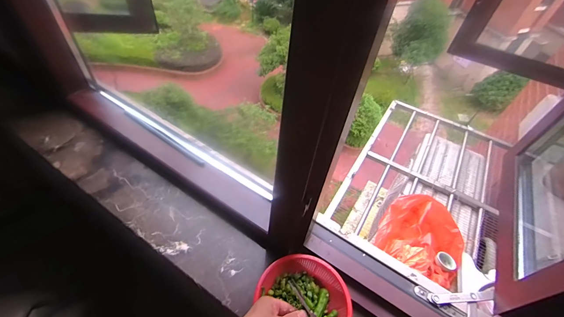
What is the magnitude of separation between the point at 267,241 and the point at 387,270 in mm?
259

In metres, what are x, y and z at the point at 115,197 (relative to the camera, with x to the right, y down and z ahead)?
(-0.394, 0.093, 0.656)

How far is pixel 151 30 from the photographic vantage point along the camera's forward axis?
44.34 inches

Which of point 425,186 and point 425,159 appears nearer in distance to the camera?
point 425,186

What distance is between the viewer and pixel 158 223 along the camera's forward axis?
0.627 meters

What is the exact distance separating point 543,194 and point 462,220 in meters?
0.286

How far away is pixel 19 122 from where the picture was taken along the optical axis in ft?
2.599

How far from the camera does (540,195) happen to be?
3.309 feet

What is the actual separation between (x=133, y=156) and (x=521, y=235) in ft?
3.027

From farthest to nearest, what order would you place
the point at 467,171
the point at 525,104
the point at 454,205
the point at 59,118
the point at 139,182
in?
the point at 525,104, the point at 467,171, the point at 454,205, the point at 59,118, the point at 139,182

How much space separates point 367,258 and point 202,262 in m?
0.352

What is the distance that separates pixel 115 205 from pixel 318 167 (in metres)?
0.511

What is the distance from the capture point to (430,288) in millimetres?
646

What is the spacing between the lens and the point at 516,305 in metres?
0.488

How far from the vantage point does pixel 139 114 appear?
796mm

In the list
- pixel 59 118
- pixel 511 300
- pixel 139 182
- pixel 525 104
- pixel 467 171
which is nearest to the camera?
pixel 511 300

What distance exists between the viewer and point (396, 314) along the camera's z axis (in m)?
0.525

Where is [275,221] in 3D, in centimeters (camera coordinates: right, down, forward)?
(-1.3, 12.3, 54.1)

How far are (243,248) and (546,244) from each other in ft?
3.705

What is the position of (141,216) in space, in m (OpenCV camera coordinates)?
(-0.321, 0.132, 0.635)

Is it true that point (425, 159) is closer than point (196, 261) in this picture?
No

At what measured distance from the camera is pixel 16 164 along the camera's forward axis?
1174 mm

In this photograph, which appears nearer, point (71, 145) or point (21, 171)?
point (71, 145)
